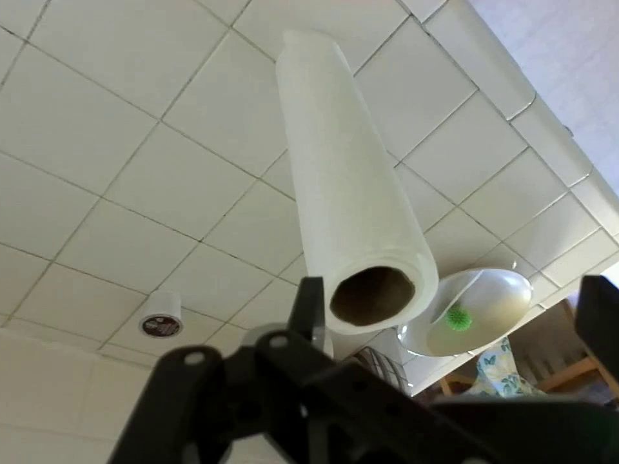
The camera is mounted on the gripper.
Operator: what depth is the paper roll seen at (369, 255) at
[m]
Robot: 0.213 m
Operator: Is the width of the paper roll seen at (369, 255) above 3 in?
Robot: no
